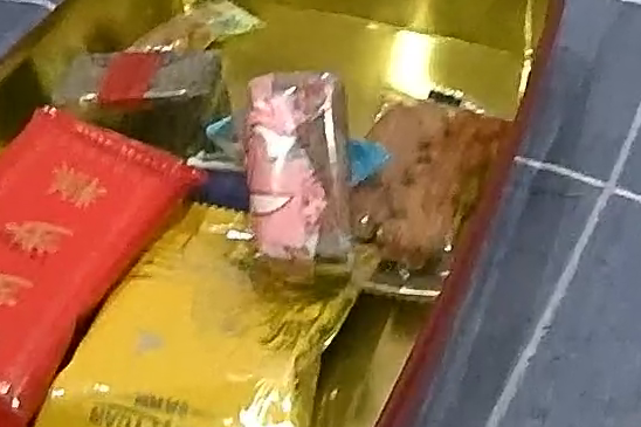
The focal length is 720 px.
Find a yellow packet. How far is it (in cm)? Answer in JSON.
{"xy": [207, 408], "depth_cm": 16.4}
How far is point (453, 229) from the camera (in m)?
0.198
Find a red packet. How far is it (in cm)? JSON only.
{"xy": [32, 254], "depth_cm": 18.1}
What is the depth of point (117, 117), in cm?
23.8
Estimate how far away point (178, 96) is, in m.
0.233
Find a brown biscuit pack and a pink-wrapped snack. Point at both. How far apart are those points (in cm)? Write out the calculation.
Brown biscuit pack: at (424, 172), depth ≈ 21.1 cm
Pink-wrapped snack: at (295, 160), depth ≈ 17.1 cm
Gap in the image plane ≈ 3.6 cm
Depth gap = 21.1 − 17.1 = 4.0 cm
Straight-line distance = √(gap in the image plane² + depth gap²) = √(3.6² + 4.0²) = 5.4 cm
